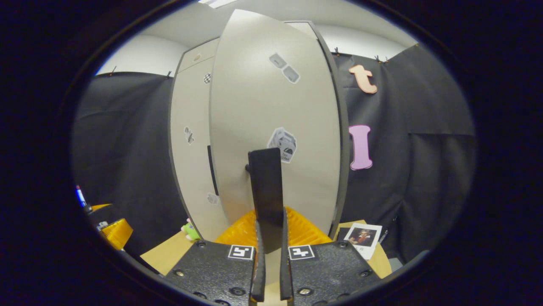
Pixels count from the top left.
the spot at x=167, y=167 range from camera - 0.769 metres.
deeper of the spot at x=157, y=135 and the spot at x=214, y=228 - The spot at x=157, y=135.
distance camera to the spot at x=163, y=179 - 0.738 metres.
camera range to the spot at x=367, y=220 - 0.814 metres.
